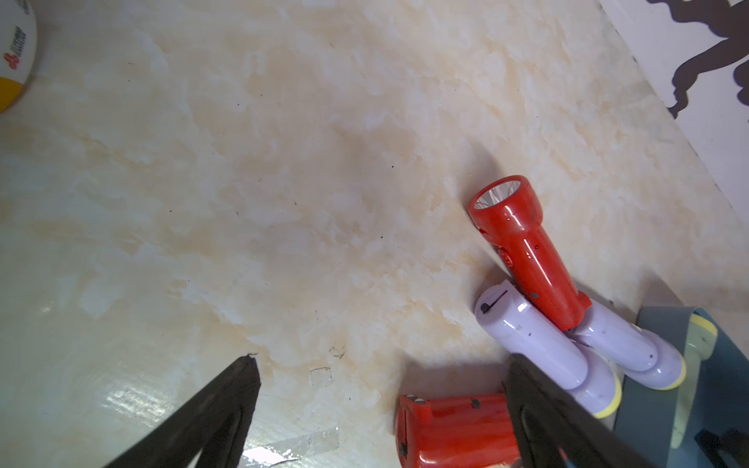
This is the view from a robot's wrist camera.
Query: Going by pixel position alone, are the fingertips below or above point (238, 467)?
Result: The fingertips appear above point (238, 467) in the image.
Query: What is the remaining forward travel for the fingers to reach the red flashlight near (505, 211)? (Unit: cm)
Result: 10.1 cm more.
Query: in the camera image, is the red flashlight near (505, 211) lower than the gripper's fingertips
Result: No.
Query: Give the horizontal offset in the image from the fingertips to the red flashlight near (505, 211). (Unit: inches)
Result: 3.5 in right, roughly.
